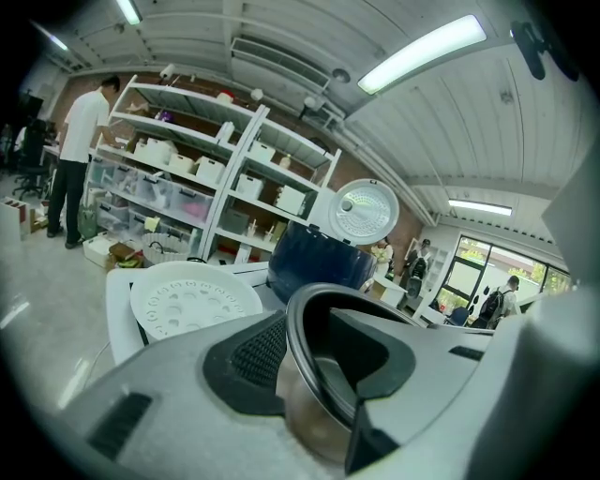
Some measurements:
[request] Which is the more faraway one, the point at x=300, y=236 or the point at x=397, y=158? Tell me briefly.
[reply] The point at x=397, y=158 is farther.
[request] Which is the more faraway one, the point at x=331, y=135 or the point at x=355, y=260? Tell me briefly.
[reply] The point at x=331, y=135 is farther.
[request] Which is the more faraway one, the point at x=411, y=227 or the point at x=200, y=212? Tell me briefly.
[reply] The point at x=411, y=227 is farther.
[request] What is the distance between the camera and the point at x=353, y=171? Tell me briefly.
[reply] Approximately 2.34m.
